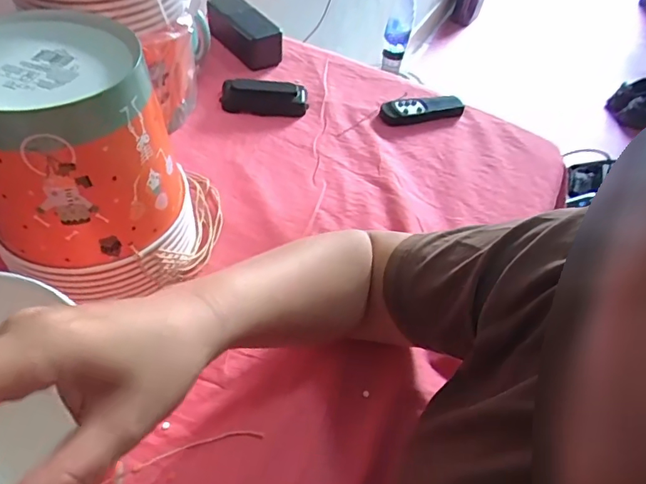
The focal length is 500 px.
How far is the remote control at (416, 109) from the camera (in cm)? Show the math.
Opposite edges: (379, 114), (464, 106)
Actual size across the line of sight: about 11.3 cm
Size in the image = sqrt((464 - 379)^2 + (114 - 106)^2) = 85 px
Distance = focal length * actual size / size in the image = 500 * 11.3 / 85 = 66.5 cm
